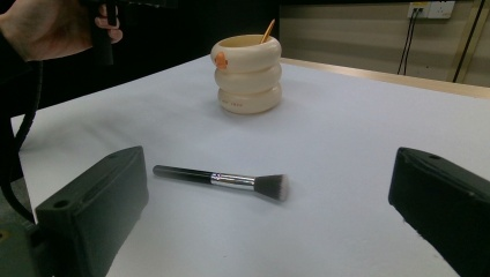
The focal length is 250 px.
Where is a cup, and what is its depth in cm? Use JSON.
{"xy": [245, 59], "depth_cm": 32.9}
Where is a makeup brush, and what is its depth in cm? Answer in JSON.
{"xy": [269, 186], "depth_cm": 23.0}
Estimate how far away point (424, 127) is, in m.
0.302
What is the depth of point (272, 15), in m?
1.388
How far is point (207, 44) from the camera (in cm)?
113.5
